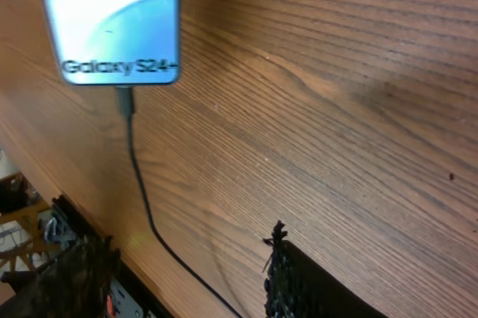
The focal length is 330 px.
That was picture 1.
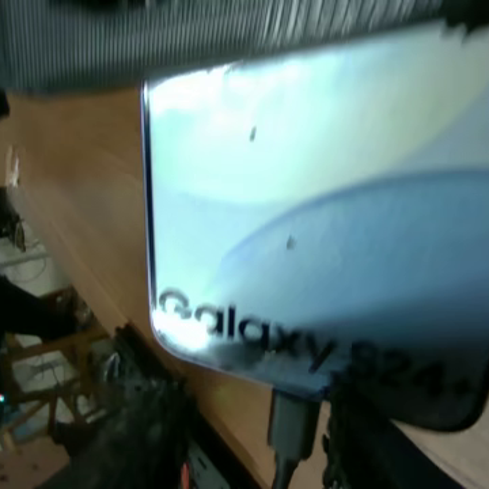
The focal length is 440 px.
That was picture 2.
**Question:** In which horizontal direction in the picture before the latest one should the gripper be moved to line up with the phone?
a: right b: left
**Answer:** b

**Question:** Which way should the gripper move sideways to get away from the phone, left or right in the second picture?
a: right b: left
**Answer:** b

